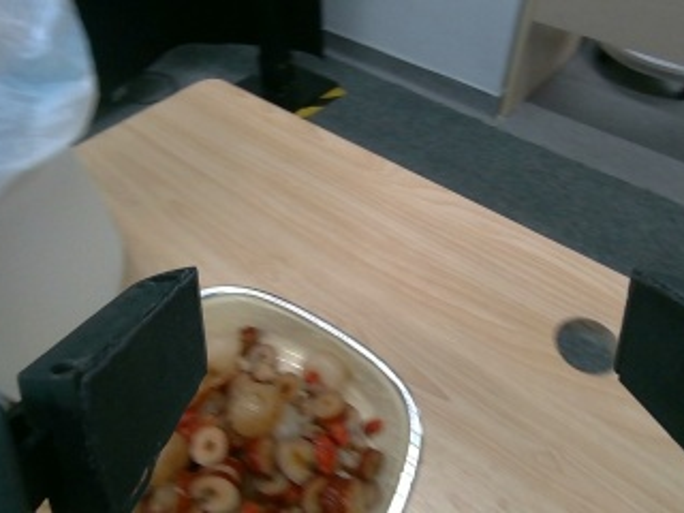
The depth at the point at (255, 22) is 5 feet.
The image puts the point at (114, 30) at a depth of 5 feet.
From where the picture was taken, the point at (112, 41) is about 5 feet away.
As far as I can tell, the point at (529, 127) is 5 feet from the camera.
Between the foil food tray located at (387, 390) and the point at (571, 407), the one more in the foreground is the foil food tray located at (387, 390).
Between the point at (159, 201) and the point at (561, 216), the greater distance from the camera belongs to the point at (561, 216).
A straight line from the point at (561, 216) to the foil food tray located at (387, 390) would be 4 feet long.
